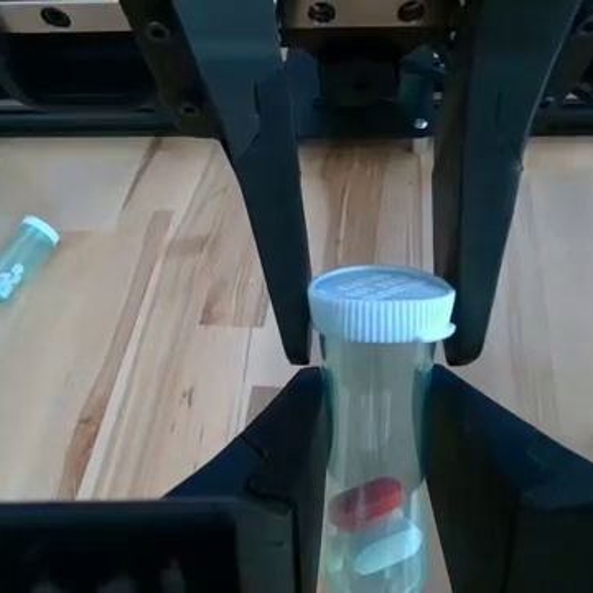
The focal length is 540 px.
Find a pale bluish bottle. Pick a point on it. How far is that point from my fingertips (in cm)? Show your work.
Where the fingertips would meet: at (375, 386), depth ≈ 10.9 cm
Pale bluish bottle: at (28, 247), depth ≈ 37.8 cm
Forward = object depth - fingertip depth = 37.8 - 10.9 = 26.9 cm
Right of the fingertips ≈ -22.1 cm
Down from the fingertips ≈ -5.3 cm
Distance = sqrt(forward^2 + right^2 + down^2) = sqrt(26.9^2 + (-22.1)^2 + (-5.3)^2) = 35.2 cm
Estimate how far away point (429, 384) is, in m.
0.10
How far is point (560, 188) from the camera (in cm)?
37.8
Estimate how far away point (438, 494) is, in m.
0.09
